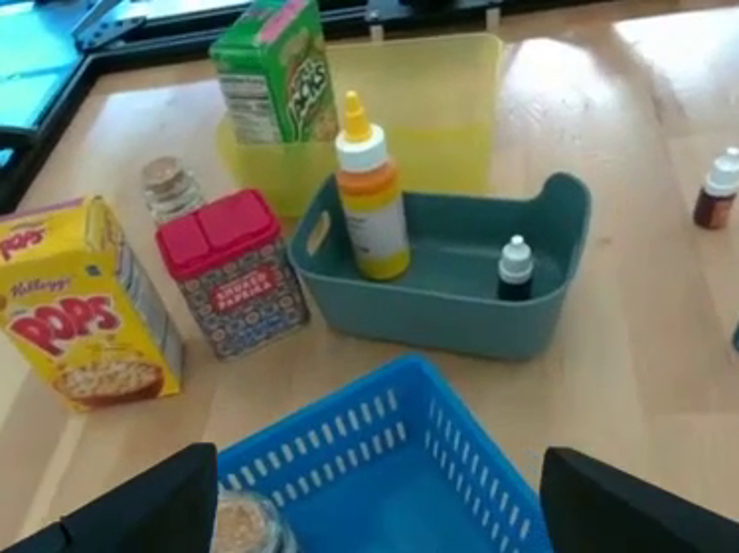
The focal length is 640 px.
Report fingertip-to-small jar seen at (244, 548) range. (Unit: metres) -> The fingertips are 0.165 m from the small jar seen at (244, 548).
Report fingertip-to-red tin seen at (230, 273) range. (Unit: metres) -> The fingertips are 0.259 m from the red tin seen at (230, 273).
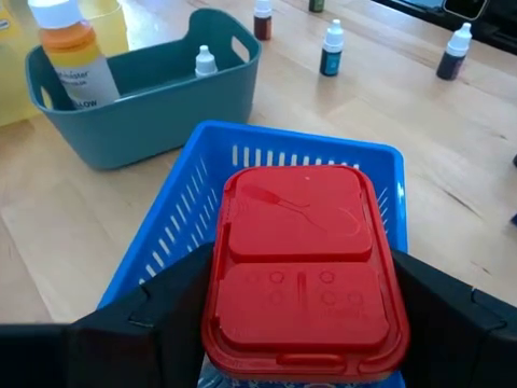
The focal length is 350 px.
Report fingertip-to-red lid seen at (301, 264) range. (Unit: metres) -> The fingertips are 0.023 m from the red lid seen at (301, 264).
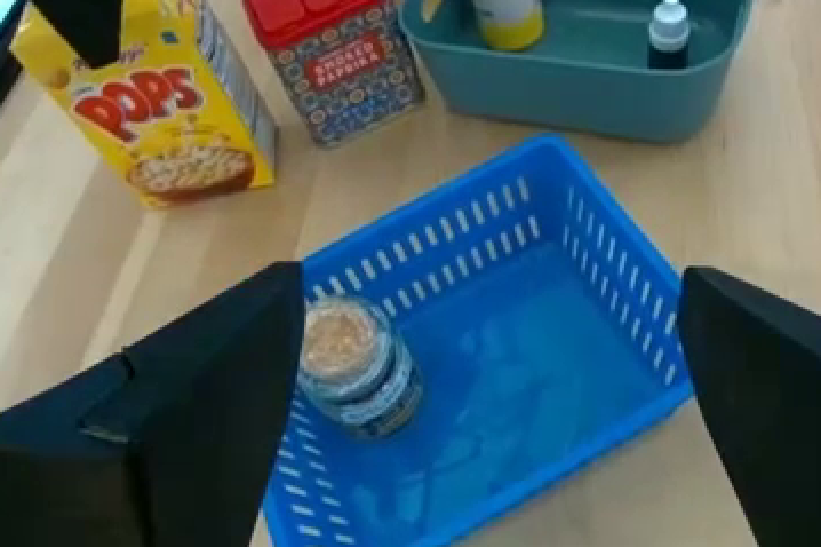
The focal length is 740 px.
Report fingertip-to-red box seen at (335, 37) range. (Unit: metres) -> The fingertips are 0.252 m from the red box seen at (335, 37).
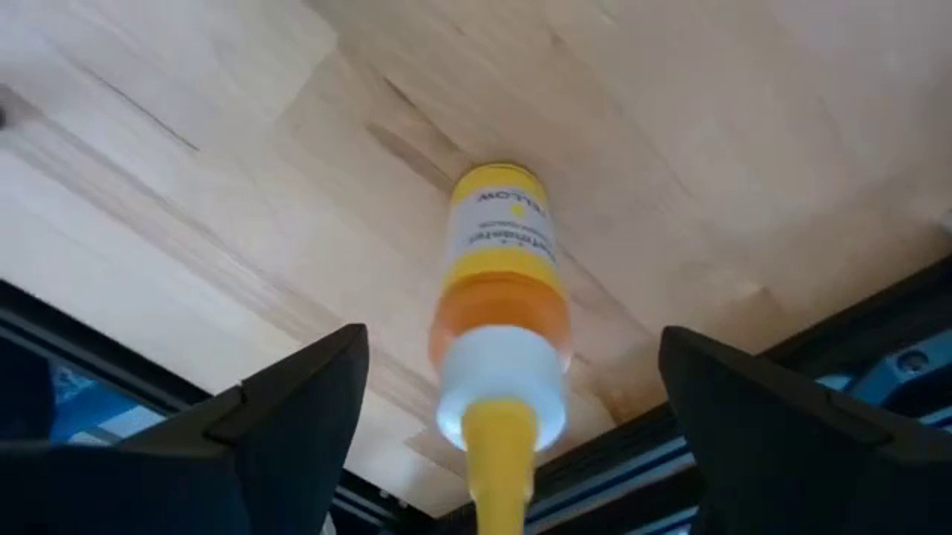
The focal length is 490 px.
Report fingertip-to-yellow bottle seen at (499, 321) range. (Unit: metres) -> The fingertips are 0.010 m from the yellow bottle seen at (499, 321).
